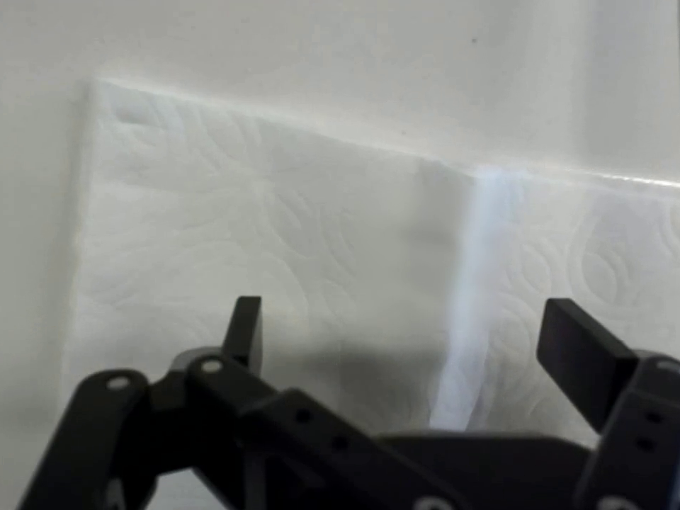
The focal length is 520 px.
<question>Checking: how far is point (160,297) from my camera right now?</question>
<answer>0.181 metres.</answer>
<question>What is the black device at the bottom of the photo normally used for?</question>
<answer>Gripping and picking up objects</answer>
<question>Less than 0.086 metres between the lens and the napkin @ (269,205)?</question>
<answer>Nope.</answer>
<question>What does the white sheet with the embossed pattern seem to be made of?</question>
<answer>Soft paper, like paper towel</answer>
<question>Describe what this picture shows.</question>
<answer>A black robotic gripper is held open over a creased, white embossed sheet lying on a pale surface.</answer>
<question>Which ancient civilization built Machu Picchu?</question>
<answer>The Inca</answer>
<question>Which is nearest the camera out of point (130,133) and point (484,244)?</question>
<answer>Point (130,133).</answer>
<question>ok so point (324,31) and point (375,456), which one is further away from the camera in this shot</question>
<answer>Point (324,31).</answer>
